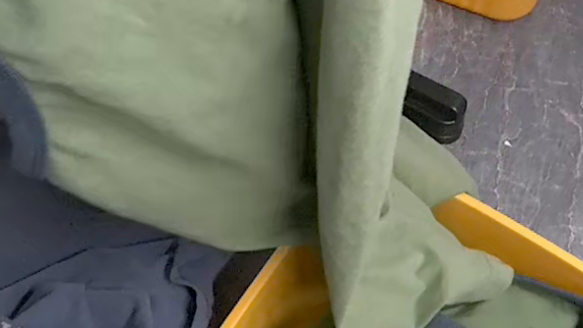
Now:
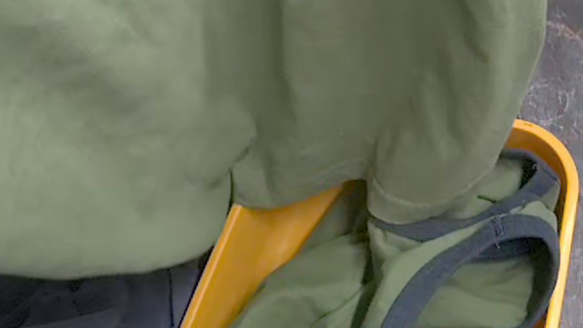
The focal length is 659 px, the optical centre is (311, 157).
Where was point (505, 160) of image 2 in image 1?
[560, 300]
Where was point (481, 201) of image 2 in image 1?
out of view
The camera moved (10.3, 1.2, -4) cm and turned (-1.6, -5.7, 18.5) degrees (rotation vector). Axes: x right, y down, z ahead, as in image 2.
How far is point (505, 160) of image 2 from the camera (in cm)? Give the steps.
In image 1: (560, 300)
Lens distortion: small, but non-square pixels can throw off triangulation
Depth ≈ 50.0 cm
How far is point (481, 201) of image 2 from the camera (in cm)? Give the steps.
In image 1: out of view, so can't triangulate
Depth ≈ 48.4 cm
